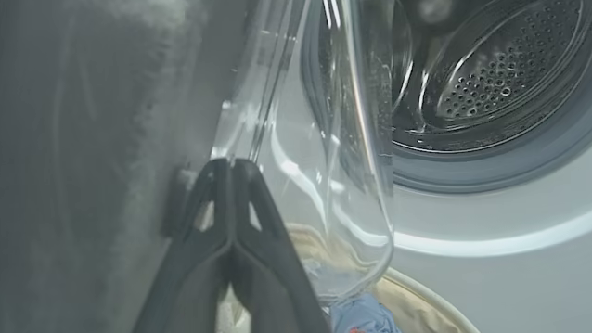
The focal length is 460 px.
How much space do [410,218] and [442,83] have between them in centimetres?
17.6

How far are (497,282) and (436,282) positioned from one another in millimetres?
70

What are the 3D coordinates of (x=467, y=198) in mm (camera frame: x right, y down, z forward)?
(201, 36, 582)

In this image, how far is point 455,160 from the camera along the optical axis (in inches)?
22.44

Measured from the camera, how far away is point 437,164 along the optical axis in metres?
0.574

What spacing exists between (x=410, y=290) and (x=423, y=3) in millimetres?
344

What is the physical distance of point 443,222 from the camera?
60.3 centimetres

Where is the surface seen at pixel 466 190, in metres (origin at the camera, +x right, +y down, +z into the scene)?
(0.197, 0.027, 0.573)

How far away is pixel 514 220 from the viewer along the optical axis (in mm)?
578

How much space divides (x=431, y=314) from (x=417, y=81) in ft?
0.920

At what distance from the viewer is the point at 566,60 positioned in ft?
1.602

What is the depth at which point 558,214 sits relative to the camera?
56.1 cm

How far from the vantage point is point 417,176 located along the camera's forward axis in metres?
0.586

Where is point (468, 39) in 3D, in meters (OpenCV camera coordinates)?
(0.184, -0.138, 0.512)

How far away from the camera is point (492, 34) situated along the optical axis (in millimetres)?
503

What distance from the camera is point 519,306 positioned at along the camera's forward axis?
0.614 meters

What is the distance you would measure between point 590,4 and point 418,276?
36.4cm
